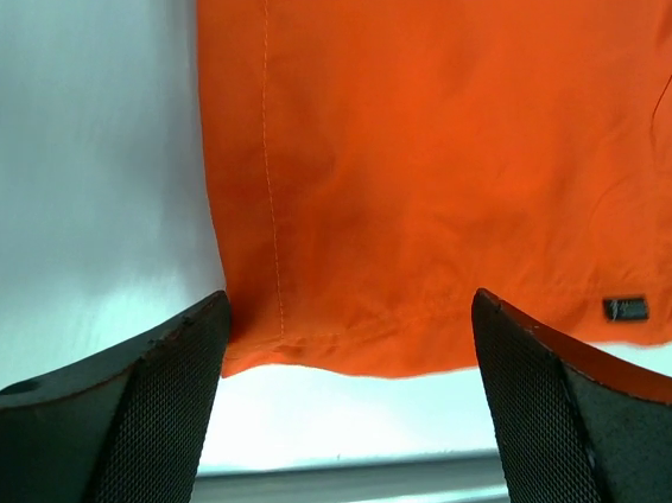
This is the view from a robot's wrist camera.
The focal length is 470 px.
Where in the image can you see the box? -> I'd need a view that shows the box, and this one doesn't.
